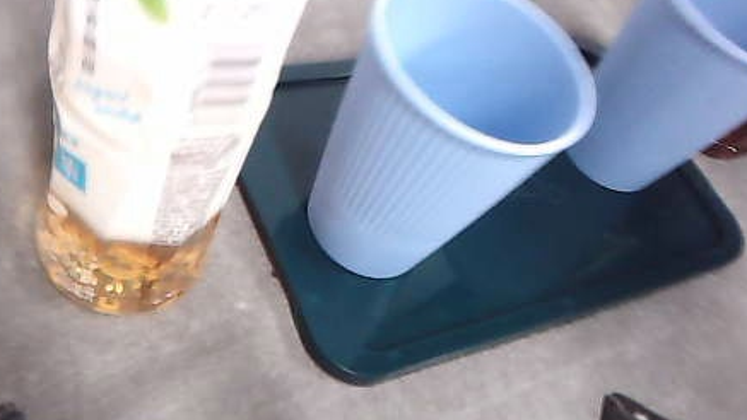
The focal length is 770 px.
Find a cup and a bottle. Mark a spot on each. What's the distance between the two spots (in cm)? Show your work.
Cup: at (470, 87), depth ≈ 31.7 cm
Bottle: at (134, 55), depth ≈ 19.2 cm
Gap in the image plane ≈ 10.9 cm
Depth gap = 31.7 - 19.2 = 12.5 cm
Straight-line distance = sqrt(gap in the image plane^2 + depth gap^2) = sqrt(10.9^2 + 12.5^2) = 16.6 cm
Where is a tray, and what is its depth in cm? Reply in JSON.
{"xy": [570, 246], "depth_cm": 39.9}
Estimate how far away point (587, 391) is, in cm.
36.0
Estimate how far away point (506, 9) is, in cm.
29.4
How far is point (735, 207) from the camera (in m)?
0.469
